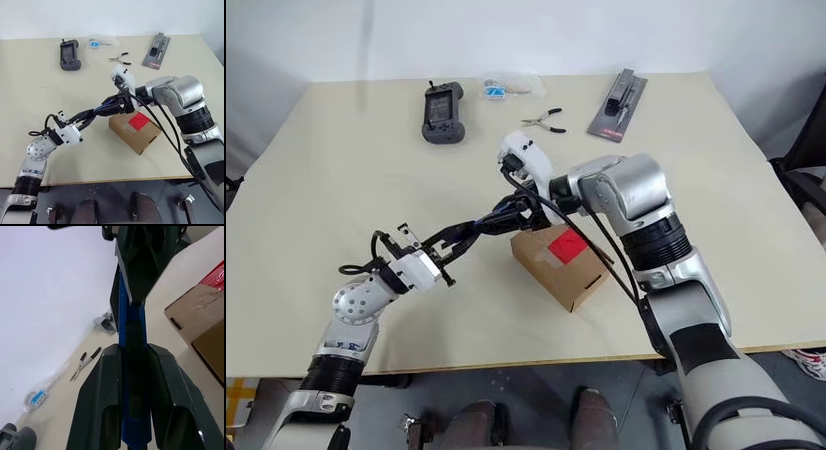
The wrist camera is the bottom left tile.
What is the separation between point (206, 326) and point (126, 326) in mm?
93

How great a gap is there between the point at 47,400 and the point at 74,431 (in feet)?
1.901

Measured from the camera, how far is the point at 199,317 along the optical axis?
17.3cm

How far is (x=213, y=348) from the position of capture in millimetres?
152

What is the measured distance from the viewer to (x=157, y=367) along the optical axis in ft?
0.230

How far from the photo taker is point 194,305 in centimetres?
19.6

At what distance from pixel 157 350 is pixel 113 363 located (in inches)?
0.91

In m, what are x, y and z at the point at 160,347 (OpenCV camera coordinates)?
(0.024, 0.005, 0.089)

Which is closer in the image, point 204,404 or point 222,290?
point 204,404

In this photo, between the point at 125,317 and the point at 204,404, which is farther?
the point at 125,317

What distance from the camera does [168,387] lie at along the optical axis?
6.1cm

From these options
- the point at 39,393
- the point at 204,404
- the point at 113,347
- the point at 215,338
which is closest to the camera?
the point at 204,404

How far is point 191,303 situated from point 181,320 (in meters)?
0.028

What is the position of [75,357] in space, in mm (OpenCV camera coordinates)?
(-134, 73, 687)

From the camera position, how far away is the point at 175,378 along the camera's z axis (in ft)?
0.211

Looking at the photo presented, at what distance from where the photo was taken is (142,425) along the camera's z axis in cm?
7.6

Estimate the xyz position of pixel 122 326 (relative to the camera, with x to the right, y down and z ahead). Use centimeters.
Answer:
(0.6, -0.6, 9.8)

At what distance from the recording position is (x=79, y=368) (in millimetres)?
568

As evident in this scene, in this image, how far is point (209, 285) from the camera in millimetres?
207

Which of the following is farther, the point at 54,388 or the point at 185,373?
the point at 54,388

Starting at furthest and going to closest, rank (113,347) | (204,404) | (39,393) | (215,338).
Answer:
1. (39,393)
2. (215,338)
3. (113,347)
4. (204,404)
